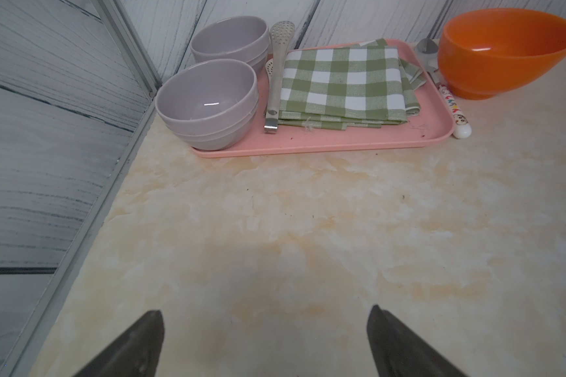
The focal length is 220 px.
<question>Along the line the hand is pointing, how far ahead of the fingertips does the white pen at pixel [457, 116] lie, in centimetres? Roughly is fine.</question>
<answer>Around 18 centimetres to go.</answer>
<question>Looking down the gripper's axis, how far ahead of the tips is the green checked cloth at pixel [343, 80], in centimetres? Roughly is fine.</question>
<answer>Around 25 centimetres to go.</answer>
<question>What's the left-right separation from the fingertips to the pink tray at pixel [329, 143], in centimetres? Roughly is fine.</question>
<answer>8 centimetres right, more or less.</answer>
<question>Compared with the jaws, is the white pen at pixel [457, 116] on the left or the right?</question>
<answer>For the white pen at pixel [457, 116], it's right.</answer>
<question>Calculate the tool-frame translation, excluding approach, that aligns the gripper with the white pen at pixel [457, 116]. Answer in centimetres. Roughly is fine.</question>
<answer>The gripper should go 21 centimetres right and 5 centimetres up.</answer>
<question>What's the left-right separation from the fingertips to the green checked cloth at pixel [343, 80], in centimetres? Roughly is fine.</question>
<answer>About 11 centimetres right.</answer>
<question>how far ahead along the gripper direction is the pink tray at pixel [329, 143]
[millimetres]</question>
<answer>That'd be 182 millimetres.</answer>
